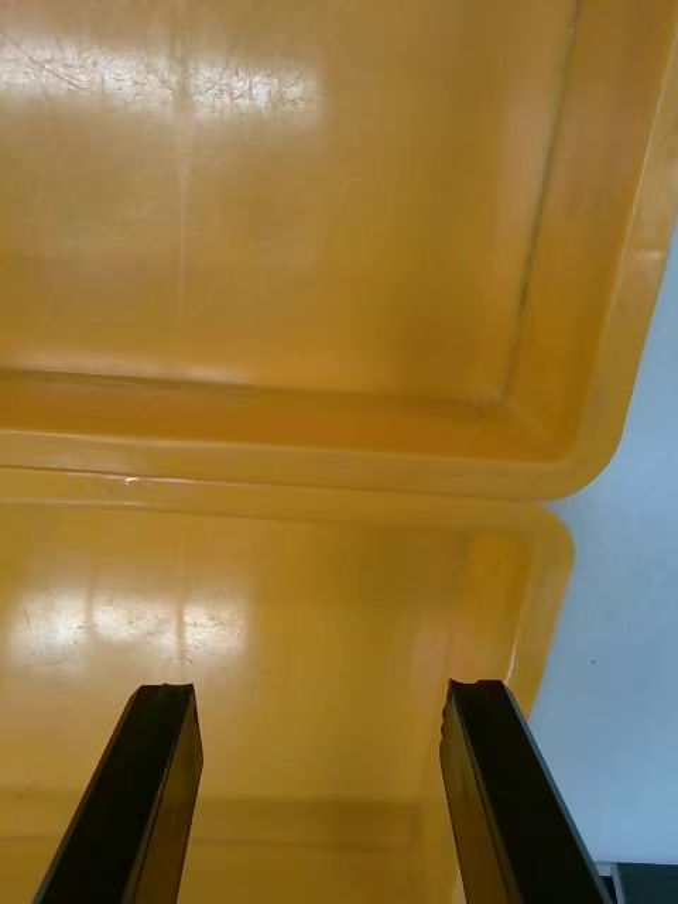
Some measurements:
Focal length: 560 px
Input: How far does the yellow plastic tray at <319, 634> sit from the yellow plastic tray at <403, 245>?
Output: 8.1 inches
